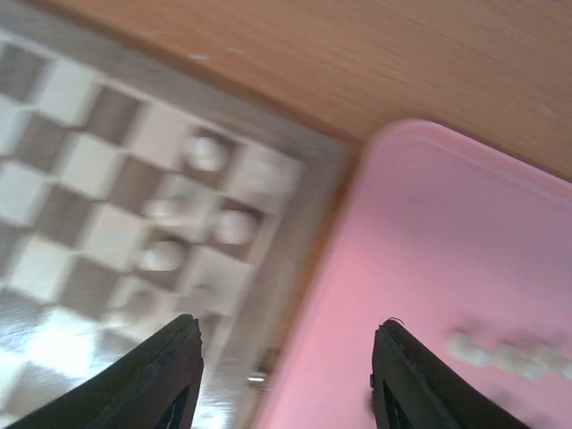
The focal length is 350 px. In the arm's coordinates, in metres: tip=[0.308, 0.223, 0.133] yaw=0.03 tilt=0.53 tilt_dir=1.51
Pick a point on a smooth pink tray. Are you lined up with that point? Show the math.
Smooth pink tray: at (453, 239)
Going straight down, the gripper lands at: (281, 288)
Gap right in the picture ≈ 0.110 m
Gap up in the picture ≈ 0.029 m
Picture right, in the arm's axes = (cos(yaw), sin(yaw)) = (cos(0.03), sin(0.03)) = (1.000, 0.030)
Picture up, in the arm's axes = (-sin(yaw), cos(yaw)) = (-0.030, 1.000)
Move = gap right × picture right + gap up × picture up = 0.110 × (1.000, 0.030) + 0.029 × (-0.030, 1.000) = (0.109, 0.032) m
Target = tip + move = (0.308, 0.223) + (0.109, 0.032) = (0.417, 0.255) m
Length of the move = √(0.109² + 0.032²) = 0.114 m
Lined up (within 0.02 m)? 0.114 ≥ 0.02, so no
